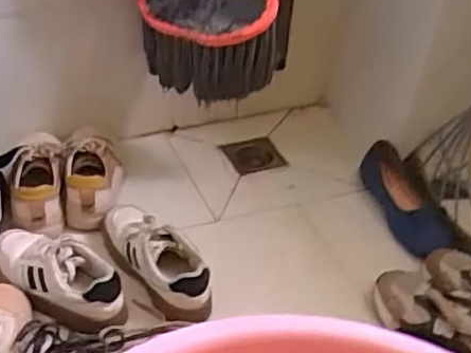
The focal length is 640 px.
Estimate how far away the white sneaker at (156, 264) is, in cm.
95.3
